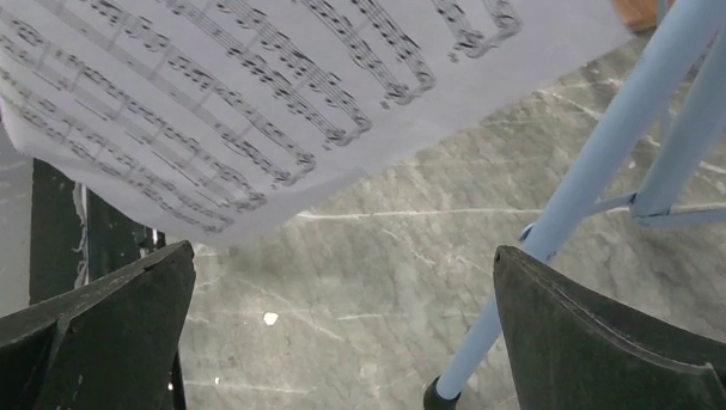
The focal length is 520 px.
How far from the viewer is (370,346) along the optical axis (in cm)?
34.6

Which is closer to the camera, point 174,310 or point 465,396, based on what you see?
point 174,310

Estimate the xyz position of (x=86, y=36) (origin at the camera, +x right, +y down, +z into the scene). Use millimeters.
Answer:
(-110, -67, 203)

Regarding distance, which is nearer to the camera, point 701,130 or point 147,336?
point 147,336

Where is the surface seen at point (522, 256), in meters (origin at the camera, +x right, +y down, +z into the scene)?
(0.040, 0.013, 0.132)

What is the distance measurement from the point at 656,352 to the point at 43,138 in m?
0.289

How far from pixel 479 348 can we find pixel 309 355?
0.138m

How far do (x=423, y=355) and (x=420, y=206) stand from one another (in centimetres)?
10.7

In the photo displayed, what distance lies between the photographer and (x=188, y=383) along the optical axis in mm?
363

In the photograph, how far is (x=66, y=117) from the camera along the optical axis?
0.798 feet

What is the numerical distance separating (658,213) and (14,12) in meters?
0.340

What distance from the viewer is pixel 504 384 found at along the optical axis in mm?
317

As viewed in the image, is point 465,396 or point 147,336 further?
point 465,396

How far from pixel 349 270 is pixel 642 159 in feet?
0.717

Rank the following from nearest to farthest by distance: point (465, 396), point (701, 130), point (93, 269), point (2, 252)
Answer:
point (701, 130) → point (465, 396) → point (93, 269) → point (2, 252)

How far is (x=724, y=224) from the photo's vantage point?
32.8cm

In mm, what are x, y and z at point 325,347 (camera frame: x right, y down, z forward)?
(-25, 96, 352)

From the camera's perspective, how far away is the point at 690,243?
1.076 feet

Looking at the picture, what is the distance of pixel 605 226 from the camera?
0.345 meters

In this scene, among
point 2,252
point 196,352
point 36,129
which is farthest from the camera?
point 2,252

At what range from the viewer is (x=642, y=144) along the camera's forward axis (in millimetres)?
364

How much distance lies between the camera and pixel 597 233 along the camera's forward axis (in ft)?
1.128
